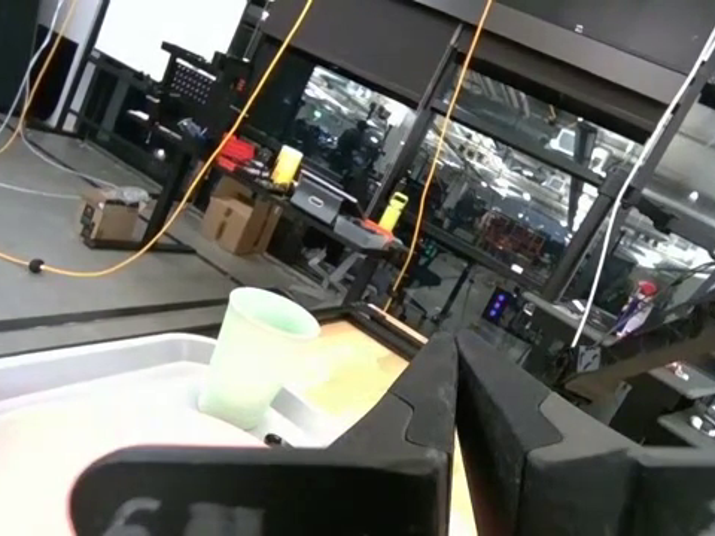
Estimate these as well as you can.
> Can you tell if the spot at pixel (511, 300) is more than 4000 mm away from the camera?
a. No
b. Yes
a. No
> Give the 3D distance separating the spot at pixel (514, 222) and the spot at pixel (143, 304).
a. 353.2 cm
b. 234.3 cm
b. 234.3 cm
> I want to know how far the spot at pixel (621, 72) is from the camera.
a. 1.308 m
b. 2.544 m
b. 2.544 m
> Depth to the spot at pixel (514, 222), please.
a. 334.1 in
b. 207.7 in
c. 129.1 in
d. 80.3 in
c. 129.1 in
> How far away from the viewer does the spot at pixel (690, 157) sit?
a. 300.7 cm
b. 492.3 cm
a. 300.7 cm
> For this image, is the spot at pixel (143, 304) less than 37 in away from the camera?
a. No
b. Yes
a. No
